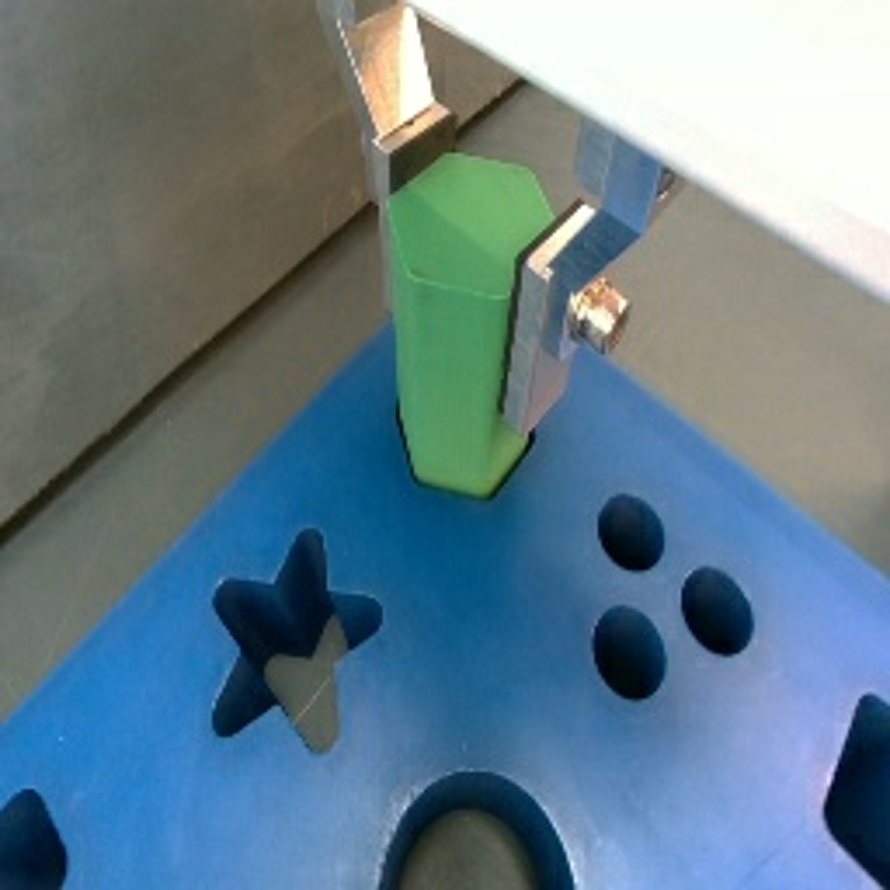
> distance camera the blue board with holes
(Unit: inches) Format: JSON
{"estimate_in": 6.1}
